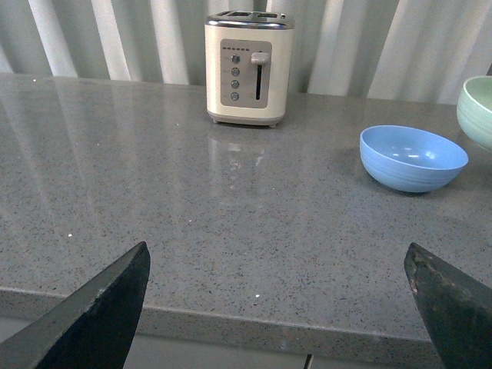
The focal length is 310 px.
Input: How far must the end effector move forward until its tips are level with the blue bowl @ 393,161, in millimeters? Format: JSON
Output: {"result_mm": 251}
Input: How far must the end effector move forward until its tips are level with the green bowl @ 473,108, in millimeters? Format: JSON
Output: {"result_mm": 273}
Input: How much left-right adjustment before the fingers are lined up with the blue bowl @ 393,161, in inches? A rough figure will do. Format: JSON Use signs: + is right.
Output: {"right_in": 7}
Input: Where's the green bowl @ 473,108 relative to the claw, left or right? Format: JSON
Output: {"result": "right"}
